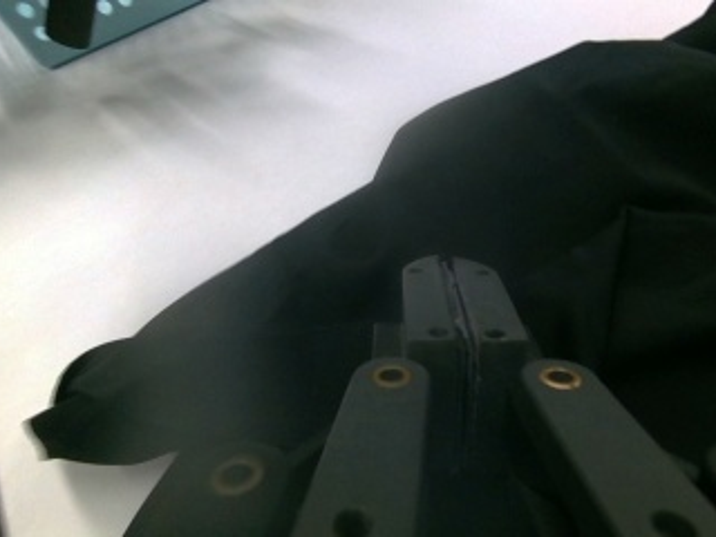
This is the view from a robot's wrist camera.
### Range to pixel (x=171, y=341) (millimetres)?
159 millimeters

### Range to pixel (x=52, y=285) (millimetres)?
231 millimeters

### Which lies at a shorter distance from the camera: pixel (x=582, y=25) or pixel (x=649, y=130)?
pixel (x=649, y=130)

### I need to know which is nearer the camera, pixel (x=110, y=104) or pixel (x=457, y=294).
pixel (x=457, y=294)

### How far from the camera would you say pixel (x=45, y=206) is (millimetres)?
271 millimeters

### Could you tell me how far apart pixel (x=52, y=285) and pixel (x=171, y=341) really are (millimetres)?
108 millimeters

